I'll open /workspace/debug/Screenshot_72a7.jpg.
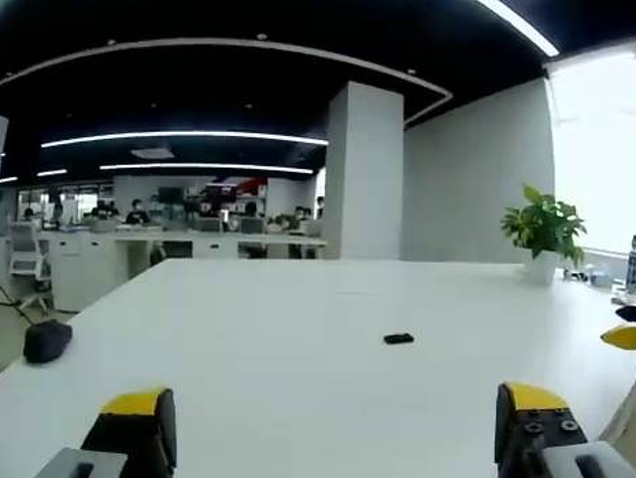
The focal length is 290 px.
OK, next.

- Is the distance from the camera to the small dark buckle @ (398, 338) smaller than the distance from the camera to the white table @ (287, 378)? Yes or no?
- no
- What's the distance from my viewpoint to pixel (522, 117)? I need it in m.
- about 2.157 m
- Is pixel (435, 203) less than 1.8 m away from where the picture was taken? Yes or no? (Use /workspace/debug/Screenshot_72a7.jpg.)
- no
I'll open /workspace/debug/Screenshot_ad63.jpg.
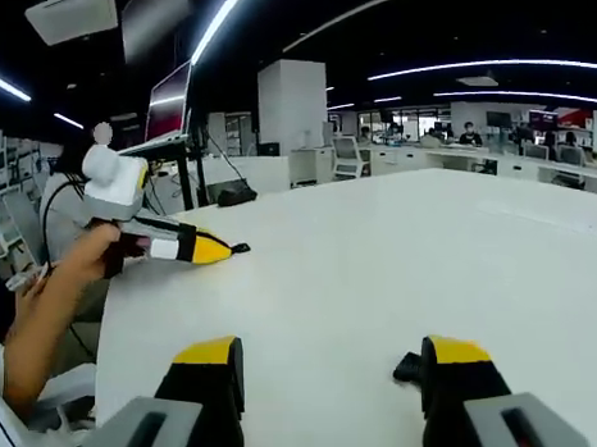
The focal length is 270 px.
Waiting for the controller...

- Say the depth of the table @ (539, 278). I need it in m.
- about 0.208 m
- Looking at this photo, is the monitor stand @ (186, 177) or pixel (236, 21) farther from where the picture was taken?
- pixel (236, 21)
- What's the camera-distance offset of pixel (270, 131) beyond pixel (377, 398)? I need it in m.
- about 4.810 m
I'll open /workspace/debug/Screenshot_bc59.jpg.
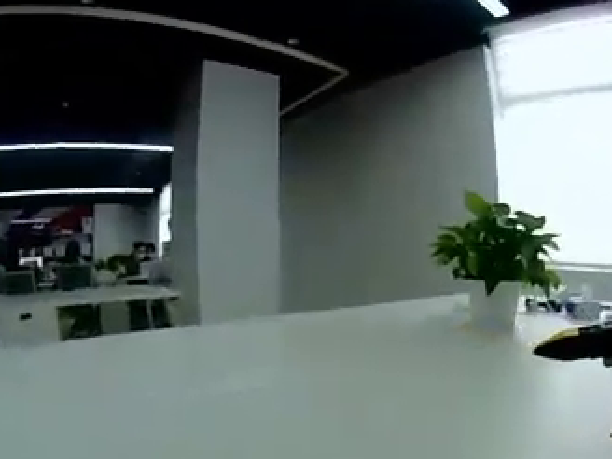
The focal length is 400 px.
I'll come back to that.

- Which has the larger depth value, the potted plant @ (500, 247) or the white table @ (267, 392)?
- the potted plant
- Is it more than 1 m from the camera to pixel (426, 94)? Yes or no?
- yes
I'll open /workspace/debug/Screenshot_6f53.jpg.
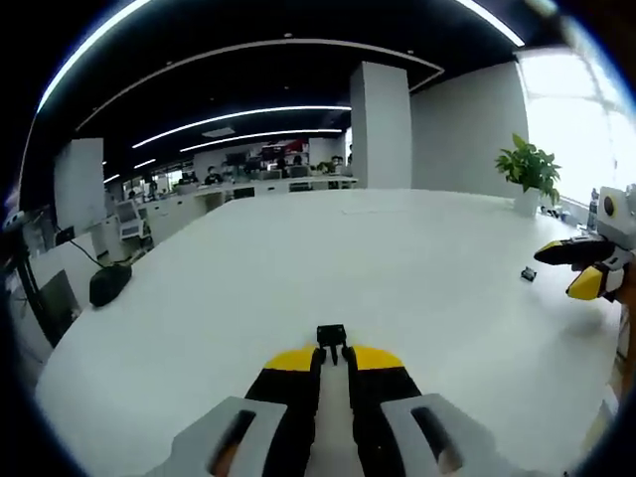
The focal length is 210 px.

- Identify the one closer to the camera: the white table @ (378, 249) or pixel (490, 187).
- the white table @ (378, 249)
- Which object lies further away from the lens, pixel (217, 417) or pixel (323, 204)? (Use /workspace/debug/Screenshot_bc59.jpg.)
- pixel (323, 204)
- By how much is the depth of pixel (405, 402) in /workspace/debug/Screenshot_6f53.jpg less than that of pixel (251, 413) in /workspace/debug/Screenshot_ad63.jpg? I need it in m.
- 0.065 m
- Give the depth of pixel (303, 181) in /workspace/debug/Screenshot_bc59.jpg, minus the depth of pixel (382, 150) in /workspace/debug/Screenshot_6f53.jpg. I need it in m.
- 1.479 m
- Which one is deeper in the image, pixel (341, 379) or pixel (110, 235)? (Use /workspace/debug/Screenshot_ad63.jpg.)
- pixel (110, 235)
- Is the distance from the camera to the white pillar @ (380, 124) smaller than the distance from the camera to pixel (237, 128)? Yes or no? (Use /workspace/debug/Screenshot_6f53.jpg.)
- yes
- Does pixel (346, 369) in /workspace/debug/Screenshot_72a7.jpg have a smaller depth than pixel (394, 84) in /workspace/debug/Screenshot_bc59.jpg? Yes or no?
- yes
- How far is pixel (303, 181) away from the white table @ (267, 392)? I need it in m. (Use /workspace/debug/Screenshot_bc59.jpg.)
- about 3.584 m
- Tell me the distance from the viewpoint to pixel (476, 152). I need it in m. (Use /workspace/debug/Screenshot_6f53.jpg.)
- about 2.005 m
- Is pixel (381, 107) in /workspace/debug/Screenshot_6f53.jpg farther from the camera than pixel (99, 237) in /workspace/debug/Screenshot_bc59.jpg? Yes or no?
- no
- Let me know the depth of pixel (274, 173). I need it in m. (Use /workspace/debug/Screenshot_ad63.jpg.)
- about 2.488 m
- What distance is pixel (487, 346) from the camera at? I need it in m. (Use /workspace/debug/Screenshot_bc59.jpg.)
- about 0.744 m
